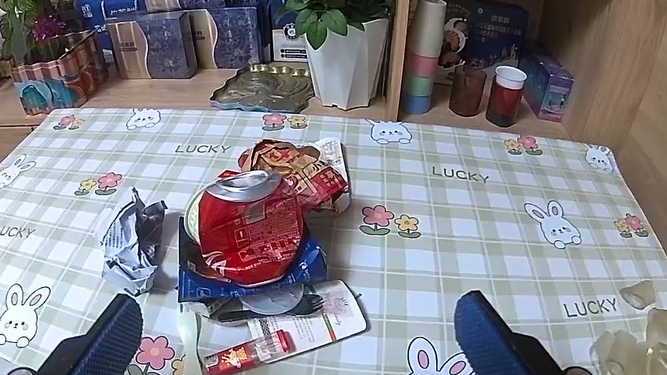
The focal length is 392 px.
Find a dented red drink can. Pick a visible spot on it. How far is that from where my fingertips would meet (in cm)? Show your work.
Where the fingertips would meet: pixel (303, 297), depth ≈ 12.9 cm
Dented red drink can: pixel (249, 230), depth ≈ 35.0 cm
Ahead = object depth - fingertip depth = 35.0 - 12.9 = 22.1 cm
Right of the fingertips ≈ -4.7 cm
Down from the fingertips ≈ 0.0 cm
Distance = sqrt(ahead^2 + right^2 + down^2) = sqrt(22.1^2 + (-4.7)^2 + 0.0^2) = 22.6 cm
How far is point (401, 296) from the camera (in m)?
0.408
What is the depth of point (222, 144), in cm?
63.6
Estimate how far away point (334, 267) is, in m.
0.442
